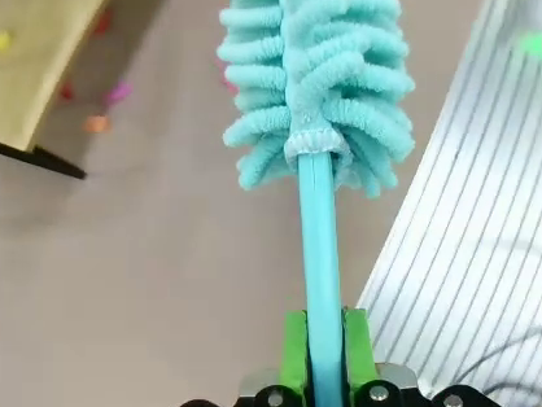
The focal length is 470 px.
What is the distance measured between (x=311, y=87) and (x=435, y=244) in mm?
645

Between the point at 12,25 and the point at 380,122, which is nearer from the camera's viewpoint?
the point at 380,122

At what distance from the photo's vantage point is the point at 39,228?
0.603m

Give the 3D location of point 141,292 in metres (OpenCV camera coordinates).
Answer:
(-0.168, 0.115, 0.591)

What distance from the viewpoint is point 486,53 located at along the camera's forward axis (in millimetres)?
734

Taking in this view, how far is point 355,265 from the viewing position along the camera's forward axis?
0.580 meters

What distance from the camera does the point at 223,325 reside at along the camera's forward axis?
1.913ft

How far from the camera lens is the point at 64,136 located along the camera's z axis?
610 millimetres

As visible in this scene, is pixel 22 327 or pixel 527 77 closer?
pixel 22 327

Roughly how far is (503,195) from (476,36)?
0.280 metres

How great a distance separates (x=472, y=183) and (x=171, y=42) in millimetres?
514

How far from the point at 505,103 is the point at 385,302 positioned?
39.6 cm

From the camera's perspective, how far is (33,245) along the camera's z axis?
602 mm

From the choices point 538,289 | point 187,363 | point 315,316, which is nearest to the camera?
point 315,316

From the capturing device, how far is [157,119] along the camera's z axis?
60.6 centimetres

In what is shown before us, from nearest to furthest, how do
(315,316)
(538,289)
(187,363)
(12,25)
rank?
1. (315,316)
2. (12,25)
3. (187,363)
4. (538,289)

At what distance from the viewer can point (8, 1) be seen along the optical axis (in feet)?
1.503

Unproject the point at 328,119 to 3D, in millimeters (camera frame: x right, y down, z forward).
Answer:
(17, -24, 135)

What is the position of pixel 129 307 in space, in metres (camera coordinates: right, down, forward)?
(-0.187, 0.136, 0.590)

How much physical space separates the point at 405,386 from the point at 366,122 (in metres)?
0.075

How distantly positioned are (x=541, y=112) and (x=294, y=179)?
47.7 centimetres

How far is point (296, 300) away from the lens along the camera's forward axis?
22.87 inches
